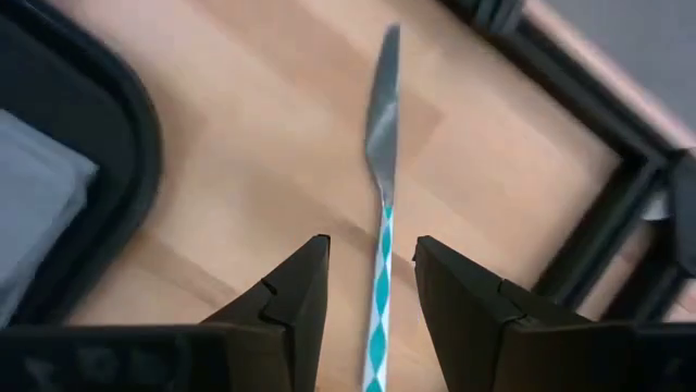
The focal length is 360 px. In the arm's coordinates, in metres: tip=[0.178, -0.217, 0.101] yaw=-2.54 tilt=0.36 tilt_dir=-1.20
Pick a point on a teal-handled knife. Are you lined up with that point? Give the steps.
Teal-handled knife: at (380, 143)
Spot straight below the gripper: (348, 223)
Gap right in the picture ≈ 0.020 m
Gap up in the picture ≈ 0.049 m
Picture right, in the arm's axes = (cos(yaw), sin(yaw)) = (cos(-2.54), sin(-2.54)) = (-0.824, -0.566)
Picture up, in the arm's axes = (-sin(yaw), cos(yaw)) = (0.566, -0.824)
Move = gap right * picture right + gap up * picture up = 0.020 * (-0.824, -0.566) + 0.049 * (0.566, -0.824) = (0.011, -0.052) m
New position = tip + move = (0.178, -0.217) + (0.011, -0.052) = (0.189, -0.269) m
Length of the move = sqrt(0.011^2 + (-0.052)^2) = 0.053 m
Lined up (within 0.02 m)? 0.053 >= 0.02, so no
